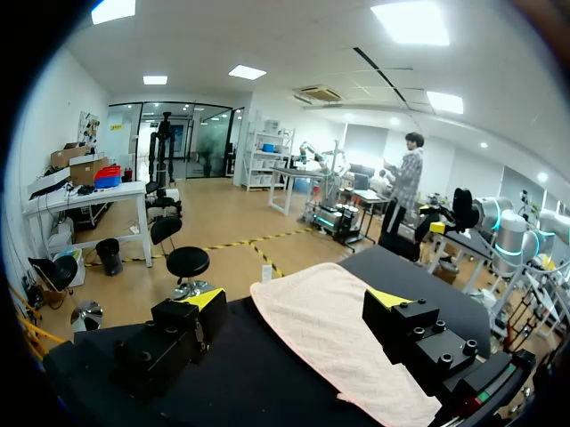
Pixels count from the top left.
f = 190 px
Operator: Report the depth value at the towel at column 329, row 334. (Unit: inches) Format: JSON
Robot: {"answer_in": 13.7}
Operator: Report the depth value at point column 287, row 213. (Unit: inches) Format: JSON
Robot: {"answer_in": 120.9}
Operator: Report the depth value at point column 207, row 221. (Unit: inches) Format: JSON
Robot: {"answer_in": 91.5}
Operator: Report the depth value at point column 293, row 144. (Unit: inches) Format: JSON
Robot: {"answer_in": 170.3}
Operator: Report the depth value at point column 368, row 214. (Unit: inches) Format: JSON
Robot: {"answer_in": 144.6}
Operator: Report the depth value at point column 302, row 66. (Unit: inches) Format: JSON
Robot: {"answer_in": 81.7}
